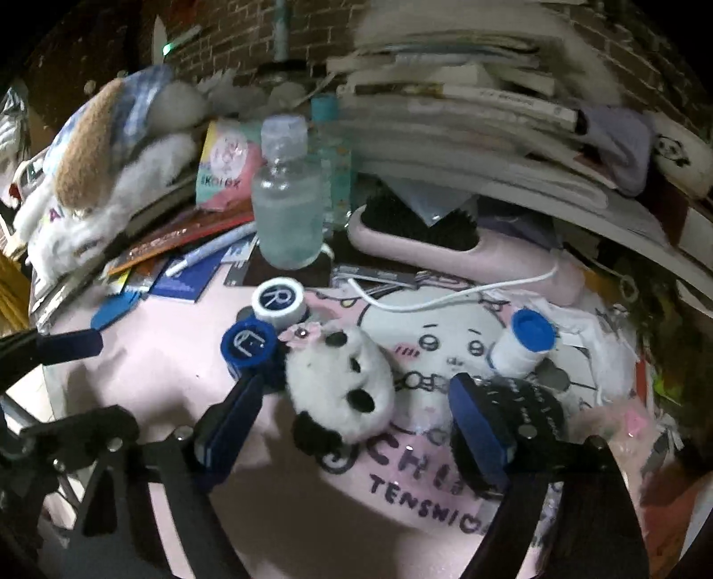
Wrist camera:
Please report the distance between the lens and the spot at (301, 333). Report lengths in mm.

123 millimeters

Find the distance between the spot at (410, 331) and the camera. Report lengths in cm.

16.1 centimeters

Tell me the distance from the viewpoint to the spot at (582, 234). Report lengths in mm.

201 millimeters

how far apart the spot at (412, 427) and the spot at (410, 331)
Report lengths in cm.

5.9 centimeters

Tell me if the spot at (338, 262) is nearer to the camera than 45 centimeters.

yes

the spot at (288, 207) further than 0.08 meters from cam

yes

